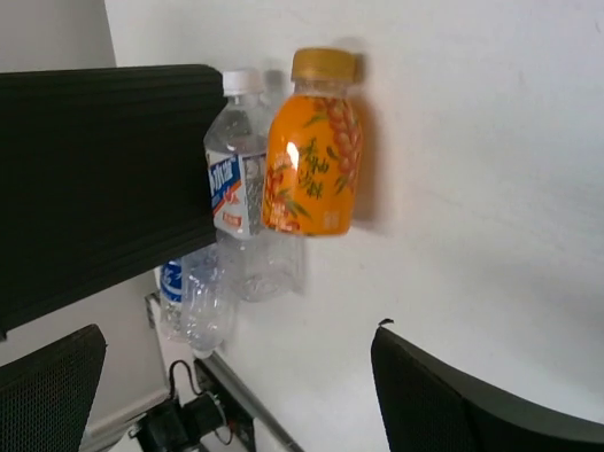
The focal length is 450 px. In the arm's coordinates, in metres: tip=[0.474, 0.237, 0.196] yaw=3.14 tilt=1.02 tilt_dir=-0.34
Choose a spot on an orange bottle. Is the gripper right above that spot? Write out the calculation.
Orange bottle: pixel (316, 138)
Spot straight below the gripper: (533, 211)
Error right in the image ≈ -0.113 m
Error up in the image ≈ 0.016 m
Image right, in the arm's axes = (cos(yaw), sin(yaw)) = (cos(3.14), sin(3.14)) = (-1.000, 0.002)
Image up, in the arm's axes = (-sin(yaw), cos(yaw)) = (-0.002, -1.000)
Move = error right * image right + error up * image up = -0.113 * (-1.000, 0.002) + 0.016 * (-0.002, -1.000) = (0.113, -0.016) m
New position = tip + move = (0.474, 0.237) + (0.113, -0.016) = (0.587, 0.221) m
Length of the move = sqrt(0.113^2 + (-0.016)^2) = 0.114 m
Lined up (within 0.02 m)? 0.114 >= 0.02, so no
